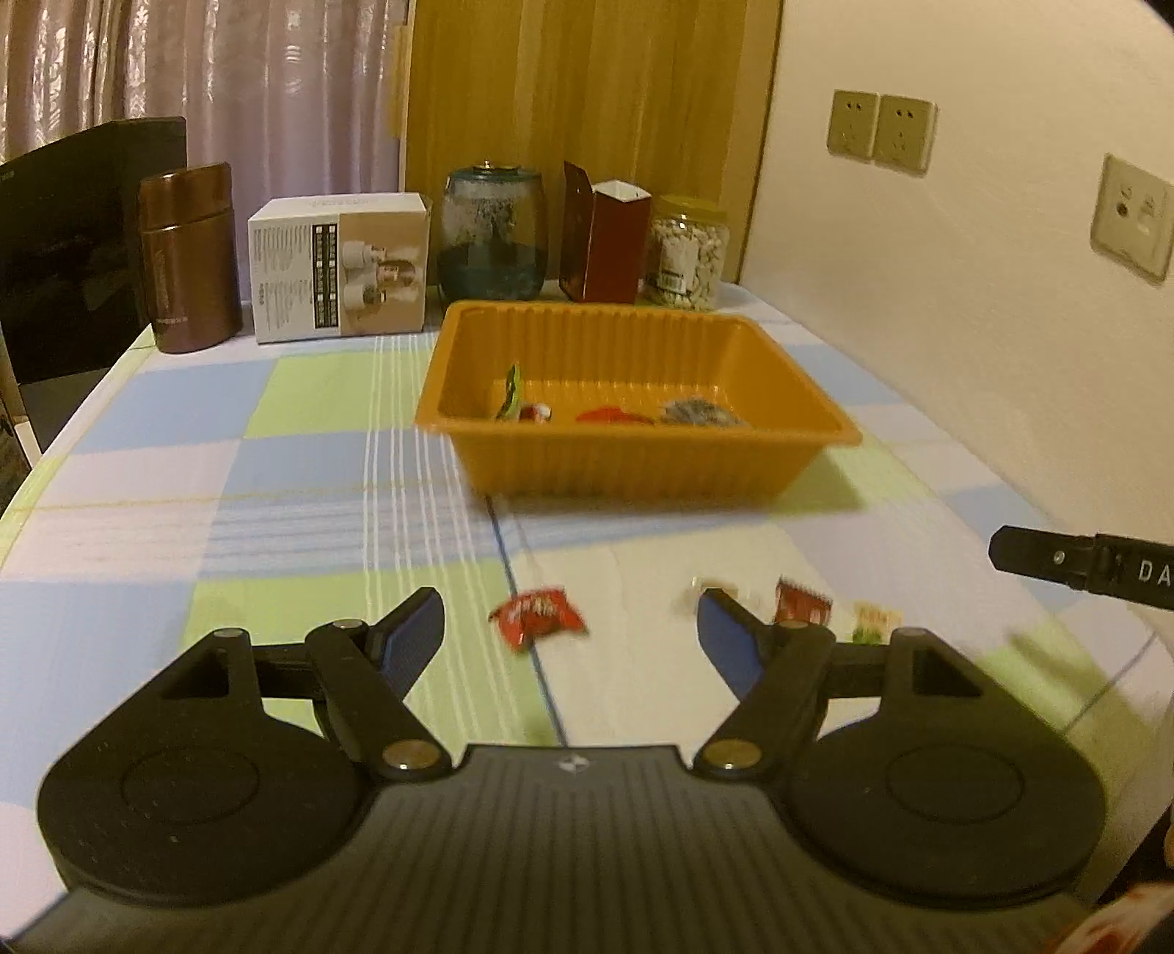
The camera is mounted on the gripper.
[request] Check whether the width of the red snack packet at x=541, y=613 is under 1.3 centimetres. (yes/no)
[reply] no
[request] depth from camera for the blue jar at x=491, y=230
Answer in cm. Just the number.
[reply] 55.0
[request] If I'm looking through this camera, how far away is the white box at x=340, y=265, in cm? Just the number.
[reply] 48.7
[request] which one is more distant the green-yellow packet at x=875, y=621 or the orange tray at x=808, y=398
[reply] orange tray
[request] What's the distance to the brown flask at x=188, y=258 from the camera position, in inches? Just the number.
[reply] 17.0
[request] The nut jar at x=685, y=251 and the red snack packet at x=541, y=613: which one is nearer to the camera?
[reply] red snack packet
